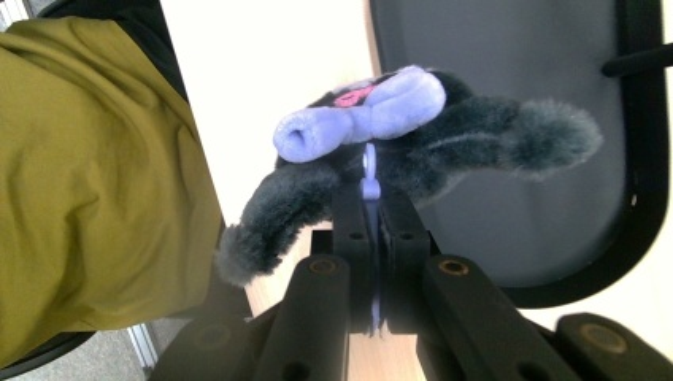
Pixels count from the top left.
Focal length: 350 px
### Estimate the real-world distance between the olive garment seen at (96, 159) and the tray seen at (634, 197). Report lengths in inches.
approx. 17.4 inches

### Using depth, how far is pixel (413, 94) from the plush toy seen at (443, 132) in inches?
approx. 0.8 inches

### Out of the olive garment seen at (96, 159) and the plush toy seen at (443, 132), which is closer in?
the plush toy

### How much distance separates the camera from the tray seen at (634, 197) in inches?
approx. 9.2 inches

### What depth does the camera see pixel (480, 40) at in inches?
approx. 9.2 inches

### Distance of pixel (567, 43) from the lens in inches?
approx. 8.8 inches

